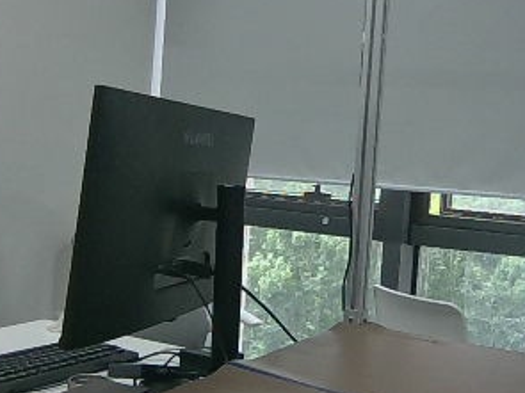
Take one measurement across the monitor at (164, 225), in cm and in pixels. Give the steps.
True size ≈ 31.0 cm
Edge pixels: (151, 324), (181, 104)
Size in the image = √((181 − 151)² + (324 − 104)²) = 222 px
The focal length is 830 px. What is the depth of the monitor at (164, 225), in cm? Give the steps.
Distance from the camera = focal length × true size / size in the image = 830 × 31.0 / 222 = 115.9 cm
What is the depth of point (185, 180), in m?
1.189
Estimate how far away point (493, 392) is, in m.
1.045
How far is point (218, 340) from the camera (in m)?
1.192
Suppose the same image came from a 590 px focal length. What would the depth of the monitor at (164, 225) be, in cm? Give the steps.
Distance from the camera = focal length × true size / size in the image = 590 × 31.0 / 222 = 82.4 cm
